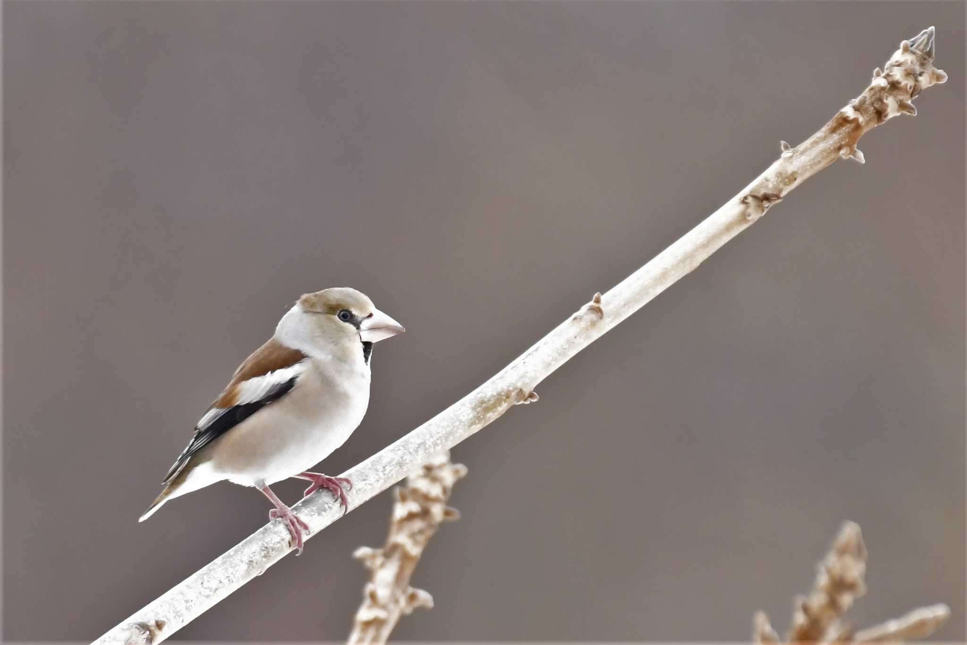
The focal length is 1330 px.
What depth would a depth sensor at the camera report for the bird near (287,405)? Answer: around 63.2 centimeters
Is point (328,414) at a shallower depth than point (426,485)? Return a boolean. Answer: false
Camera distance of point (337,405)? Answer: around 62.1 centimeters
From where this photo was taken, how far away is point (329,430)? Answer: around 61.8 centimeters
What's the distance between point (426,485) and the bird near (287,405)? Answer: around 18.4 centimeters
